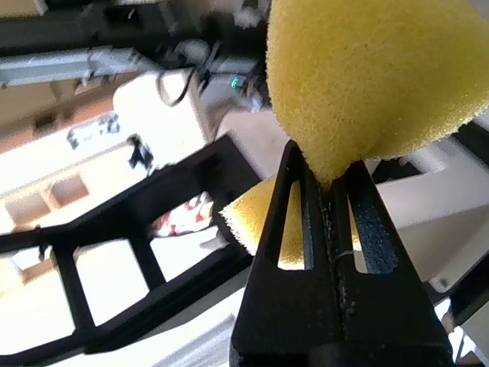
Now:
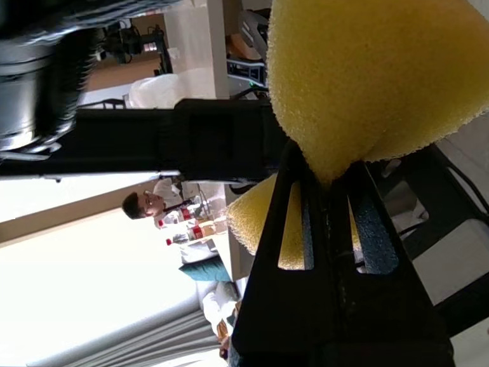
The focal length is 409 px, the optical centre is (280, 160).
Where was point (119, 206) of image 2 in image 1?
hidden
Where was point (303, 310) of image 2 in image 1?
on the gripper
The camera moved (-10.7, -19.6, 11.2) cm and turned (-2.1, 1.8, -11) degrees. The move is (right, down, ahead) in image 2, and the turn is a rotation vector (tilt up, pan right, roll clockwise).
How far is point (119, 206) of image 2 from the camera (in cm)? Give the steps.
Match in image 1: hidden, so can't triangulate
Depth: about 351.5 cm
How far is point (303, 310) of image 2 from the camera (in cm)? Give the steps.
Match in image 1: it moves with the camera, so can't triangulate
Depth: about 7.6 cm
